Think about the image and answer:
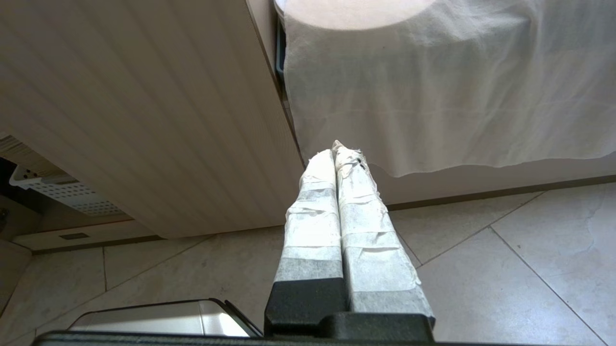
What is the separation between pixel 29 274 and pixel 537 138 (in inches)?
47.79

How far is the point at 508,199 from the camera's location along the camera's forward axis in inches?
27.48

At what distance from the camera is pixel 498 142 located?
0.50 metres

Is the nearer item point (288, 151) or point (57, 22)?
point (57, 22)

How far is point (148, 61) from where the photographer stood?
34.8 centimetres

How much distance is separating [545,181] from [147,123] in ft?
2.57

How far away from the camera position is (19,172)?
0.68m

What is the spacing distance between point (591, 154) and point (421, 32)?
0.44 meters

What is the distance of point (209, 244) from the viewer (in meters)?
0.79

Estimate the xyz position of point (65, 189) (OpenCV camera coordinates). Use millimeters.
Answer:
(-547, 31, 678)

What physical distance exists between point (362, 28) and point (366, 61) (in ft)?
0.13

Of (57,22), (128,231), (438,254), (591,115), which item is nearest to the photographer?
(57,22)

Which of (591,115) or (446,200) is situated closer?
(591,115)

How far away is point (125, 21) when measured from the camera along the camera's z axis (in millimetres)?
307

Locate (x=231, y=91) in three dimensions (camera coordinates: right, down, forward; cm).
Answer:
(-10.0, -10.7, 39.2)

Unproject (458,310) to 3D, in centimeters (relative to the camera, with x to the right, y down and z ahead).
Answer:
(28.8, 26.3, 58.9)

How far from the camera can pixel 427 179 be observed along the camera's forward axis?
62.3 cm

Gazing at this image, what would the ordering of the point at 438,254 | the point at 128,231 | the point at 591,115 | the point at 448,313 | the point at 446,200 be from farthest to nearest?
the point at 128,231
the point at 446,200
the point at 438,254
the point at 448,313
the point at 591,115

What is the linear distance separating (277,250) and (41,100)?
1.722ft

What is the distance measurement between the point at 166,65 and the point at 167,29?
49mm

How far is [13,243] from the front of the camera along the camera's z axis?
30.48 inches

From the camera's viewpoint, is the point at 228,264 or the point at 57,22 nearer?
the point at 57,22

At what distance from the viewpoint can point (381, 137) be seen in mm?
478
